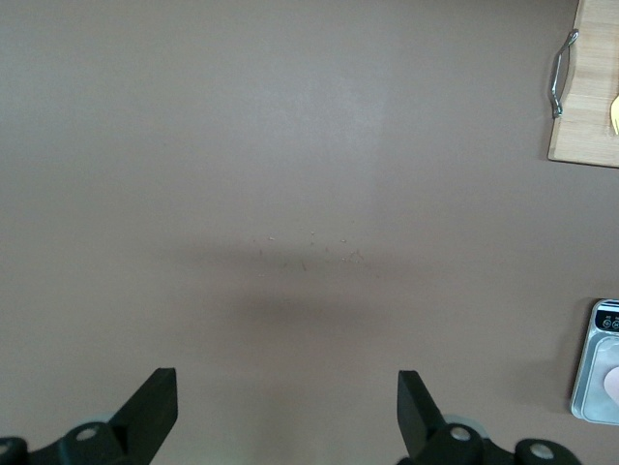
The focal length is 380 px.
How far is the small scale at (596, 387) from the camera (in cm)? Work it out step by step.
Actual size ≈ 18.5 cm
Edges: (594, 305), (594, 421)
Apparent size = 421 - 305 = 116 px
Depth = focal length · actual size / apparent size = 380 · 18.5 / 116 = 60.6 cm
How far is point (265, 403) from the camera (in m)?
0.626
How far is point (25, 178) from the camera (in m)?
0.568
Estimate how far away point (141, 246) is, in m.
0.584
